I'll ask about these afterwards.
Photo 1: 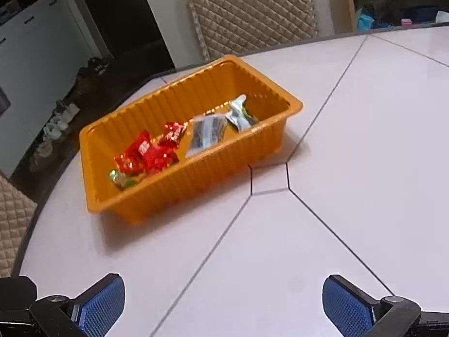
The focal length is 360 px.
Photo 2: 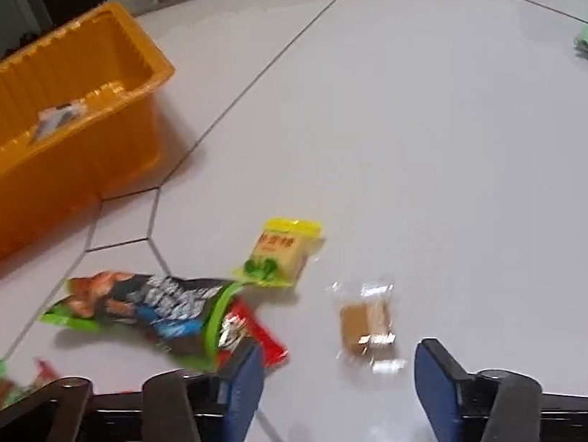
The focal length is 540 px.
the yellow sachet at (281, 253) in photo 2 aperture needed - 2.7 centimeters
